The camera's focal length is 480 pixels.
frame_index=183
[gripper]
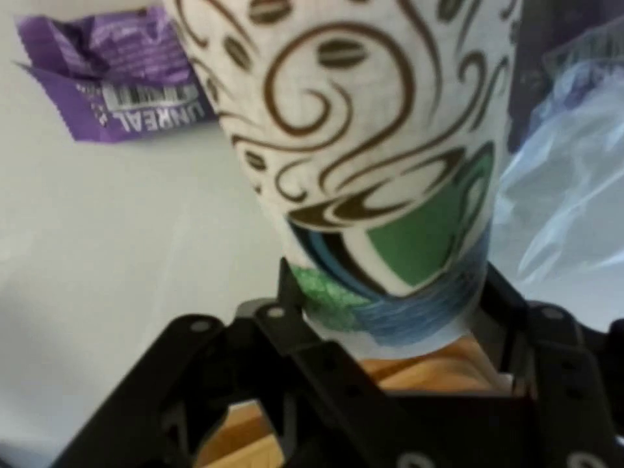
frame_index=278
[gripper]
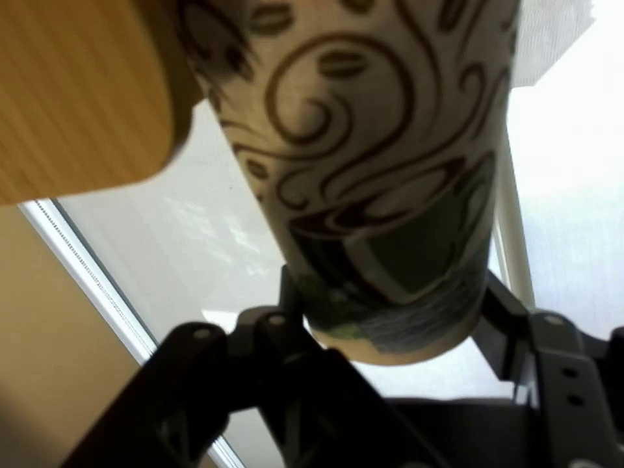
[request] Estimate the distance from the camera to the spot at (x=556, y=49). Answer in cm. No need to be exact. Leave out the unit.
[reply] 70
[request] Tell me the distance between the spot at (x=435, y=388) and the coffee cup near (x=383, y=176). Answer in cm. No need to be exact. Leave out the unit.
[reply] 113
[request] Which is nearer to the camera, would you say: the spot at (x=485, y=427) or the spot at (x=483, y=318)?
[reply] spot at (x=485, y=427)
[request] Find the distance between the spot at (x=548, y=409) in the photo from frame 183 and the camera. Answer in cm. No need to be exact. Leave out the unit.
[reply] 8
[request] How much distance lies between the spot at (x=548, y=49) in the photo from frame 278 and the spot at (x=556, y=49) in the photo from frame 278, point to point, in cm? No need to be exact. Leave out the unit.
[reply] 1
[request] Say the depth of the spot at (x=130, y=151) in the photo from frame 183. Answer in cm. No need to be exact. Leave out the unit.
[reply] 19
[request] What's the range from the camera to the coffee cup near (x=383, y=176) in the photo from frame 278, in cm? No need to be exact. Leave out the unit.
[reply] 9
